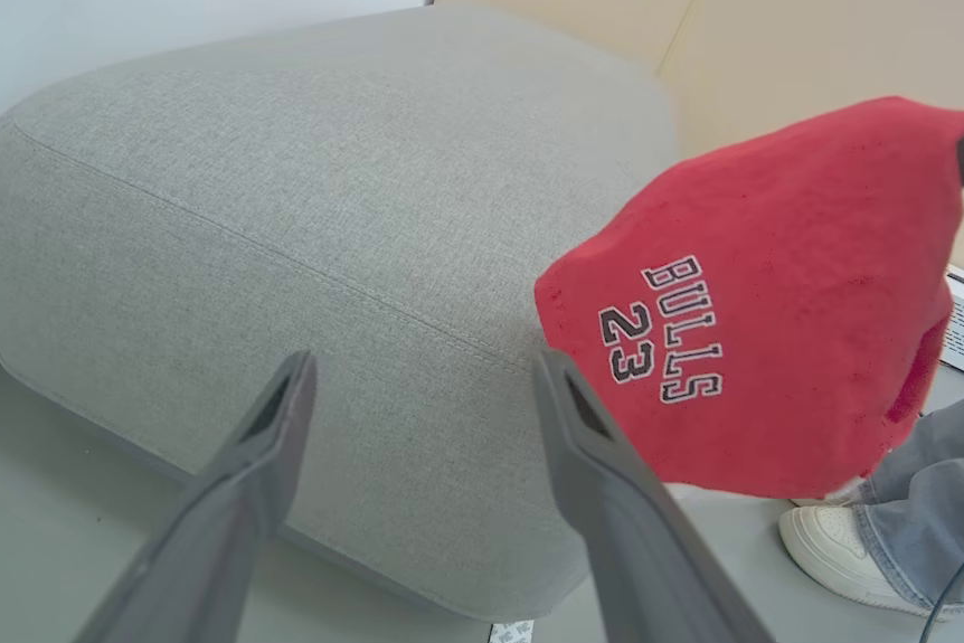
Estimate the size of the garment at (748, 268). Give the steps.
Physical span ≈ 15.2 cm
Edge pixels: (707, 488), (774, 132)
Apparent span = √((774 − 707)² + (488 − 132)²) = 362 px
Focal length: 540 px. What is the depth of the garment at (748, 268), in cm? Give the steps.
Distance = focal length × physical span ÷ apparent span = 540 × 15.2 ÷ 362 = 22.7 cm
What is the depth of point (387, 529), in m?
0.404
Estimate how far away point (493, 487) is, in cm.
35.7
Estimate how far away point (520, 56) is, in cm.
72.2
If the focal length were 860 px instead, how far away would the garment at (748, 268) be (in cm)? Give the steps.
Distance = focal length × physical span ÷ apparent span = 860 × 15.2 ÷ 362 = 36.1 cm
